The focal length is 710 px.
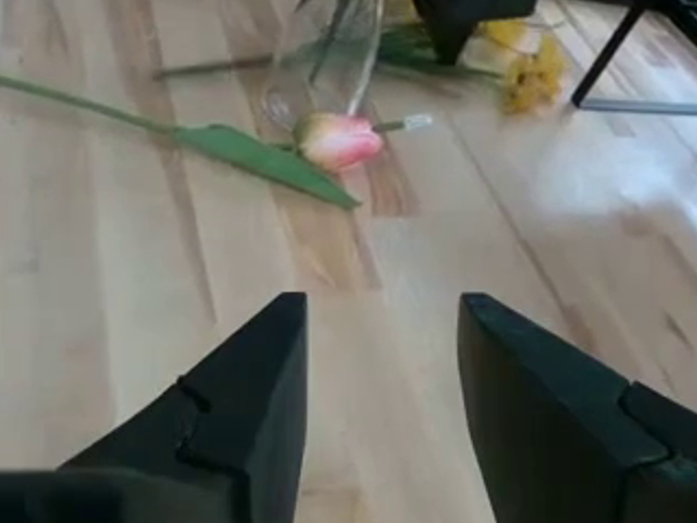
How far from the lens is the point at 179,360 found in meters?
0.29

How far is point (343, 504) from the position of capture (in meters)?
0.28

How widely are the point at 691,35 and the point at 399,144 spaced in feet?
1.43

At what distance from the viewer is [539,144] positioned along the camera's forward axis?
0.49 metres

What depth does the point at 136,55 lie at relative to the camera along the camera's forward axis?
408 millimetres

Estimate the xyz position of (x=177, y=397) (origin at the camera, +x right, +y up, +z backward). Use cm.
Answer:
(-1.8, -1.4, -7.3)

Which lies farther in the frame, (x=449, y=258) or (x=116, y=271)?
(x=449, y=258)

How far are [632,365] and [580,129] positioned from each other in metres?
0.20

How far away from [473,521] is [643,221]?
0.854 feet

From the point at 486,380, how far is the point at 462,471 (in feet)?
0.75

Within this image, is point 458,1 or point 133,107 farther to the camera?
point 458,1

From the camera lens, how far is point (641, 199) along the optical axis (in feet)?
1.58

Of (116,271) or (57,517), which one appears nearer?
(57,517)

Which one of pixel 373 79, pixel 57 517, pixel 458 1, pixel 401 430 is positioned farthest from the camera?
pixel 373 79

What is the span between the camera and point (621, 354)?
1.248 feet

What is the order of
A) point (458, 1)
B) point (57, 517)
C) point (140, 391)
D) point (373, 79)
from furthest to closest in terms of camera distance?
point (373, 79) → point (458, 1) → point (140, 391) → point (57, 517)

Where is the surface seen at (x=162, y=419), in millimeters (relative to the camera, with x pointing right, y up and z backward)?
(-18, -15, -69)

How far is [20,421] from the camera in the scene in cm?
25.7

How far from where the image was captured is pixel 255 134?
1.308 ft

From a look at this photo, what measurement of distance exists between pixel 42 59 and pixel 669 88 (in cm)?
50.5

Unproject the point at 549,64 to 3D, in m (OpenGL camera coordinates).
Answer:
(0.150, 0.148, -0.524)

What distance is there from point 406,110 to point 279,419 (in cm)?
40.2

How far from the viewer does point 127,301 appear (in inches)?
11.93
